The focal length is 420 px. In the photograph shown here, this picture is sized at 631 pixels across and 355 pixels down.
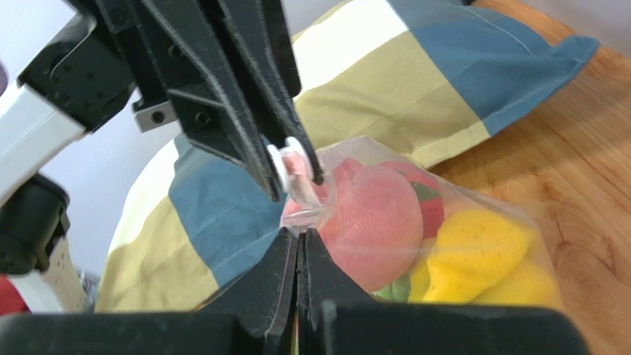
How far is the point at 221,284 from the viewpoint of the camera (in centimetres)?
50.3

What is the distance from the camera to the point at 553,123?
42.8 centimetres

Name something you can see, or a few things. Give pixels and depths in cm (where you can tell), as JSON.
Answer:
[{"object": "bag", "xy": [306, 210]}, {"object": "pink-red fruit", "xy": [369, 223], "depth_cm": 17.3}]

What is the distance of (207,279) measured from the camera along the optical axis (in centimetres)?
51.1

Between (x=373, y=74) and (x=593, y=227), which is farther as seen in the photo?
(x=373, y=74)

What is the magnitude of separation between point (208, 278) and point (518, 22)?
445 millimetres

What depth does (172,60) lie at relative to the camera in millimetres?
172

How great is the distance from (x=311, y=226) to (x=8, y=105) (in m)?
0.26

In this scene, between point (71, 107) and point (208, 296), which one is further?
point (208, 296)

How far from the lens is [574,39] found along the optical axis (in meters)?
0.35

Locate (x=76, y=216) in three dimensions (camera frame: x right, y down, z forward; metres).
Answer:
(-0.491, 0.081, 0.830)

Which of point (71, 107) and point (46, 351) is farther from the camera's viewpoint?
point (71, 107)

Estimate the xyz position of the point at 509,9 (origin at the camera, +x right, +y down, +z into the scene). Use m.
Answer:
(0.263, -0.228, 0.580)

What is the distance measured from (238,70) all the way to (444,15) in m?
0.37

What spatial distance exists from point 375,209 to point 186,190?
0.40 meters

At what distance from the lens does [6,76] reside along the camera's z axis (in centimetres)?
65.6

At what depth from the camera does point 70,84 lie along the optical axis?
0.848 ft

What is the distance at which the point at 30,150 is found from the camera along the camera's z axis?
1.016ft
